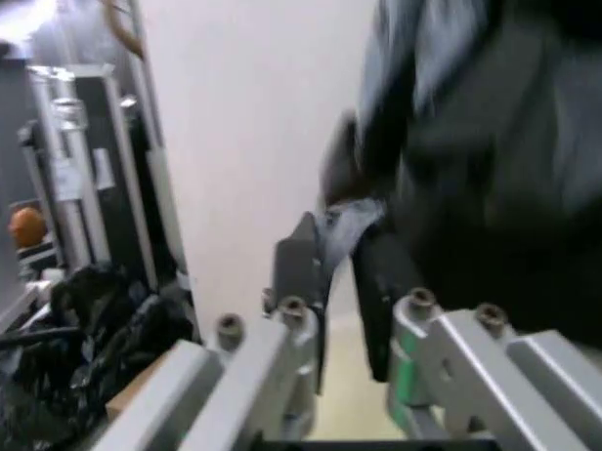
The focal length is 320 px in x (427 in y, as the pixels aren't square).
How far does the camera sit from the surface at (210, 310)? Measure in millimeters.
843 millimeters
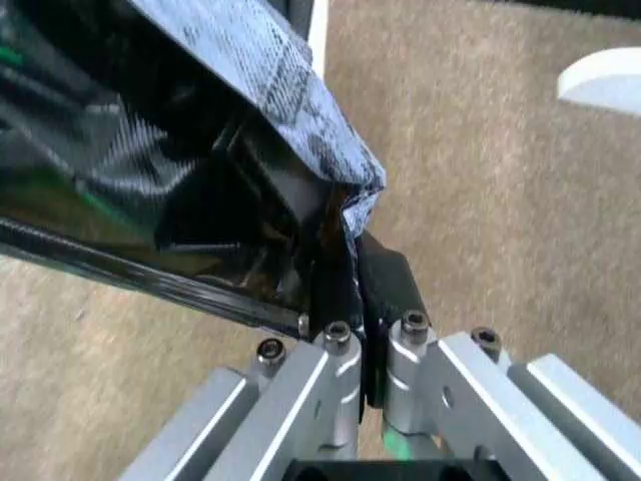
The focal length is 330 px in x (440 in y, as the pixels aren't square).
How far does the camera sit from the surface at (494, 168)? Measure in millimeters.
389 millimeters
